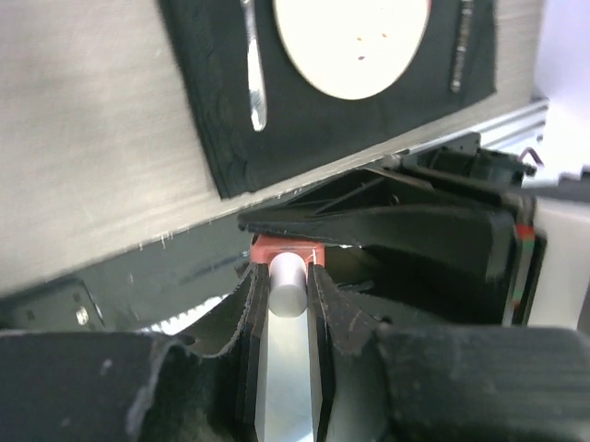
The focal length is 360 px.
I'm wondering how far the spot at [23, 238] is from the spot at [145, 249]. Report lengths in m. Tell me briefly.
It comes to 0.105 m.
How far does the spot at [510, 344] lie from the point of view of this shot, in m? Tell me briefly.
The spot at [510, 344] sits about 0.034 m away.
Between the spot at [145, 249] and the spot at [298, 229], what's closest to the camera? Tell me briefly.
The spot at [298, 229] is closest.
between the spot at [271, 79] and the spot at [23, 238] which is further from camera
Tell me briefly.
That's the spot at [271, 79].
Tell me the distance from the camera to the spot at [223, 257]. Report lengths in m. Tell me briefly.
0.434 m, roughly.
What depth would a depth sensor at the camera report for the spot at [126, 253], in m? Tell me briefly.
Close to 0.373 m.
